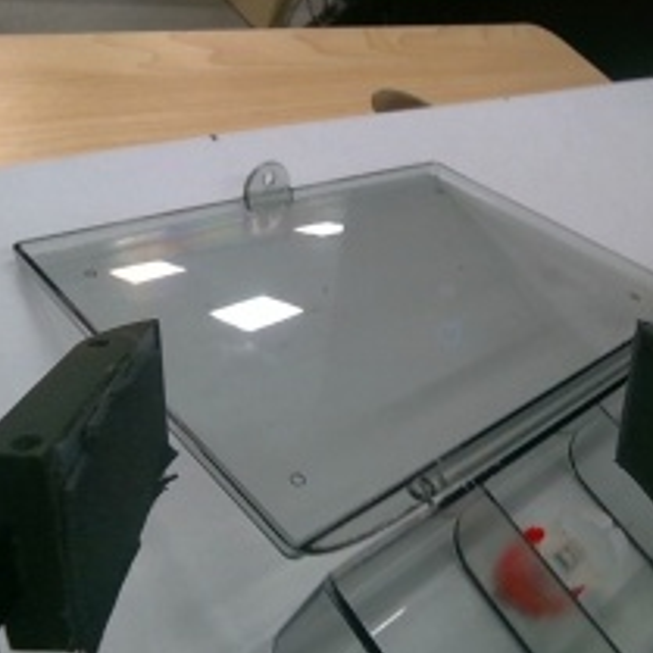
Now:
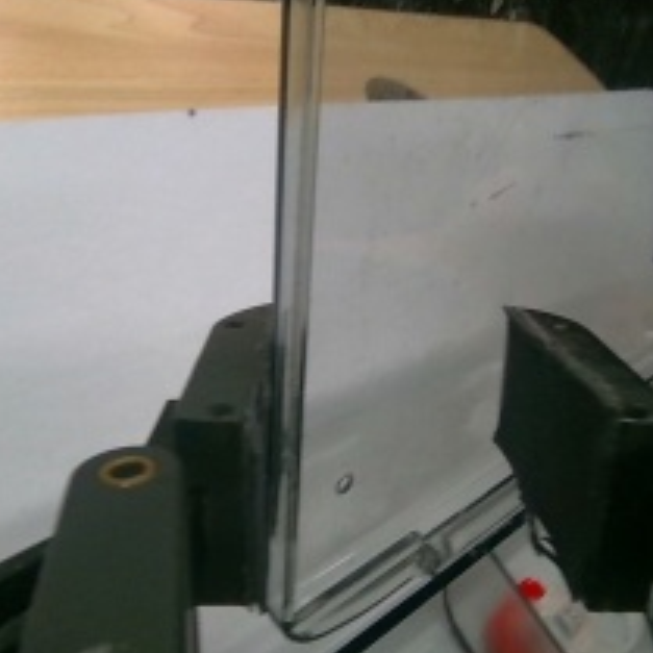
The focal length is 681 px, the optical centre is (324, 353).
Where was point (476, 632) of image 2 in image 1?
[486, 572]
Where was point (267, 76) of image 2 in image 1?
[281, 98]
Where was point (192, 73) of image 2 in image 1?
[212, 101]
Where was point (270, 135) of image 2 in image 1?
[285, 152]
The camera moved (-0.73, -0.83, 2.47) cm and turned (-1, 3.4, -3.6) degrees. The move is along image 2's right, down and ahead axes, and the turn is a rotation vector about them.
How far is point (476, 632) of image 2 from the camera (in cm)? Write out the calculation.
Match in image 1: (486, 572)
Lens distortion: small
Without the rotation = (486, 572) rotated by (1, -3.4, 3.6) degrees = (430, 565)
Disparity in y = 565 - 632 = -67 px
Pixels from centre = 565 - 353 = 212 px
Depth = (focal length × move down - pixels from centre × move ahead) / disparity = (681 × (-0.83) - 212 × 2.47) / (-67) = (-565.23 - 523.64) / (-67) = -1088.87 / (-67) = 16.3 cm
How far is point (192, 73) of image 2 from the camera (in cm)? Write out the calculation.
Match in image 1: (212, 101)
Lens distortion: small
Without the rotation = (212, 101) rotated by (1, -3.4, 3.6) degrees = (186, 77)
Disparity in x = 186 - 192 = -6 px, too small to triangulate
Depth by eye ≈ 28.3 cm
